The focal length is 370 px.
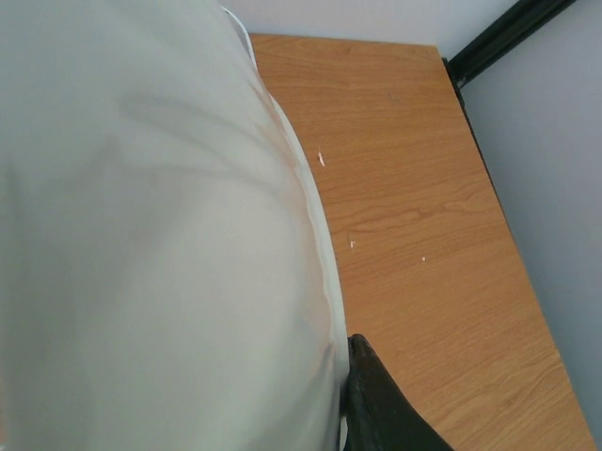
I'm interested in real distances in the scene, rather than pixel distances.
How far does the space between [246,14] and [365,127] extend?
0.148m

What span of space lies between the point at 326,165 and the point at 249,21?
148 millimetres

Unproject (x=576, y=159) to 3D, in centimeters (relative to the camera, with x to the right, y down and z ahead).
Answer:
(30.5, -7.1, 40.3)

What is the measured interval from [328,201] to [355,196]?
28 mm

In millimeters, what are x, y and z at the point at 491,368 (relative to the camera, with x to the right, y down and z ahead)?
(178, 136, 341)

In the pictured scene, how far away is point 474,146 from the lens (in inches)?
16.60

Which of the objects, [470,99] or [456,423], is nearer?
[456,423]

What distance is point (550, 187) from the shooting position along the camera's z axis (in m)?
0.430

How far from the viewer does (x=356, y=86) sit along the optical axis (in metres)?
0.373

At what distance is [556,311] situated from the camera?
0.445m

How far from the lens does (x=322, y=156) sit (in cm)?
33.1

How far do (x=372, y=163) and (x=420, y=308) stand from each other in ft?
0.464

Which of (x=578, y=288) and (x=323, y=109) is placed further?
(x=578, y=288)

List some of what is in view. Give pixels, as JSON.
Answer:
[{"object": "pale plate", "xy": [160, 235]}]

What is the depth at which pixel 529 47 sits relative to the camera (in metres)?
0.428

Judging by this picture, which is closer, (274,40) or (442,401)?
(442,401)

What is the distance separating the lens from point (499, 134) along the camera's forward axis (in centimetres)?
47.6

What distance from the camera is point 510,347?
35.8 centimetres
